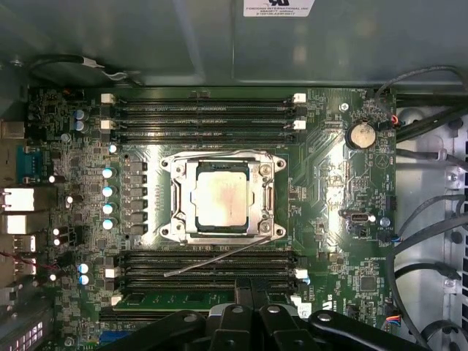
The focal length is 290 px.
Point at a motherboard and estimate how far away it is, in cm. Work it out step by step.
Position in the image: (171, 178)
Endpoints: (49, 219), (393, 215)
Apparent size = sqrt((393 - 49)**2 + (219 - 215)**2) = 344 px
Actual size ~ 28.8 cm
Distance = focal length * actual size / apparent size = 290 * 28.8 / 344 = 24.3 cm
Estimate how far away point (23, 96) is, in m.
0.20
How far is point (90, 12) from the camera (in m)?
0.14
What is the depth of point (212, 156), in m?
0.24
